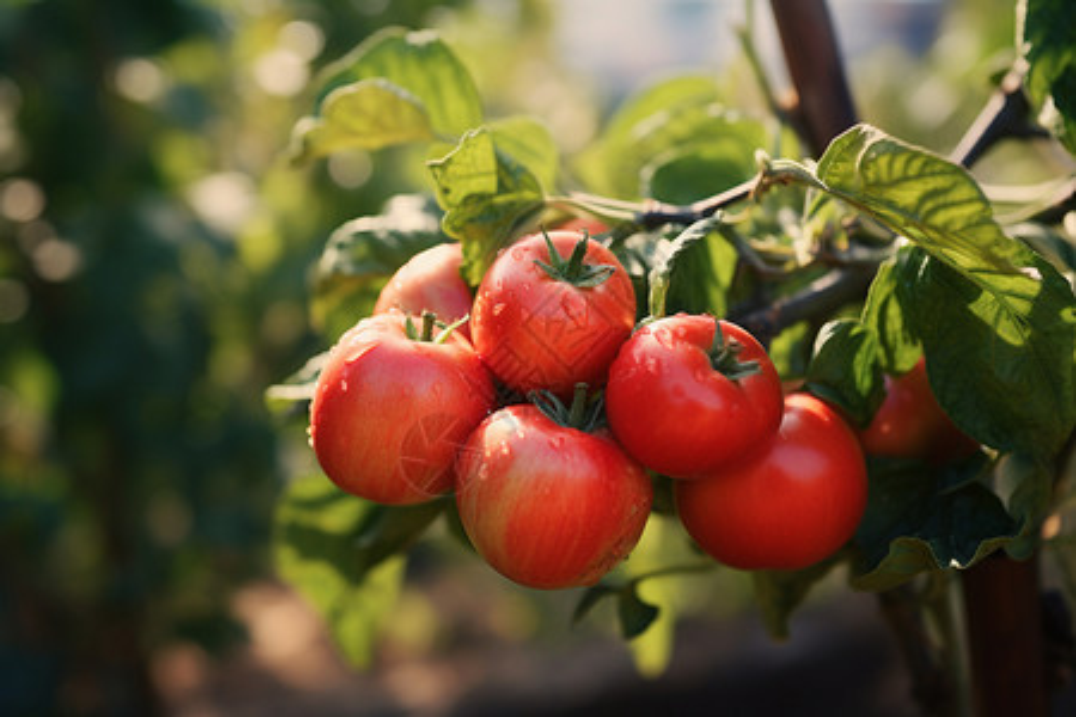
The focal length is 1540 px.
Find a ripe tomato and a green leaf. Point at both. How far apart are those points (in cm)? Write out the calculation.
Ripe tomato: pixel (548, 498), depth ≈ 53.1 cm
Green leaf: pixel (919, 201), depth ≈ 51.8 cm
Offset in the image plane ≈ 16.0 cm
Depth offset = 53.1 − 51.8 = 1.3 cm
Distance = √(offset in the image plane² + depth offset²) = √(16.0² + 1.3²) = 16.1 cm
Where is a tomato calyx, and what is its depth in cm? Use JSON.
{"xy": [575, 266], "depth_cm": 54.7}
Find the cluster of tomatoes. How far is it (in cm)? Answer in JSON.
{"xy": [579, 417], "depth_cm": 55.2}
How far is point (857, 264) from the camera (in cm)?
62.6
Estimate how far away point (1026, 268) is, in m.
0.529
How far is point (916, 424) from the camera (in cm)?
63.1
